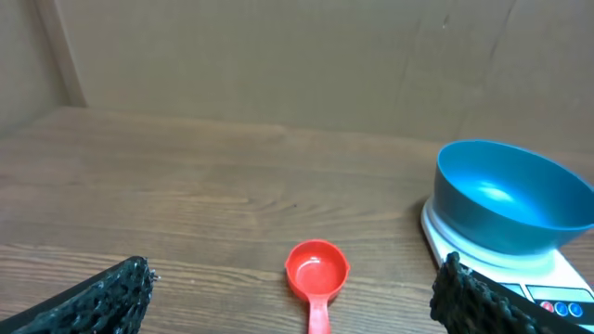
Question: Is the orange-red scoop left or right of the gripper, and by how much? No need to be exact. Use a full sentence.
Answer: The lateral shift required before the jaws line up with the orange-red scoop is 22 millimeters right.

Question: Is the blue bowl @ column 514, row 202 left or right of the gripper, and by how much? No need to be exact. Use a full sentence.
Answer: The lateral shift required before the jaws line up with the blue bowl is 293 millimeters right.

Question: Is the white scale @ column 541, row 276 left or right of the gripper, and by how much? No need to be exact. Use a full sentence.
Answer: The lateral shift required before the jaws line up with the white scale is 271 millimeters right.

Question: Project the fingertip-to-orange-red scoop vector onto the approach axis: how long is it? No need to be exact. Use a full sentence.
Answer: Depth-wise, along the approach, the orange-red scoop lies in front of the fingers by 188 millimeters.

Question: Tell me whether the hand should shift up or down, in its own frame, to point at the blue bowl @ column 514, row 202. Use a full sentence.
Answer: To aim directly at the blue bowl @ column 514, row 202, the end effector must shift, in its own frame, down.

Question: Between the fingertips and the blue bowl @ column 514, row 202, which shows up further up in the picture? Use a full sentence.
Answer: In the picture, the blue bowl @ column 514, row 202 appears further up.

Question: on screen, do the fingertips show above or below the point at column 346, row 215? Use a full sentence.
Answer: The fingertips appear below the point at column 346, row 215 in the photo.

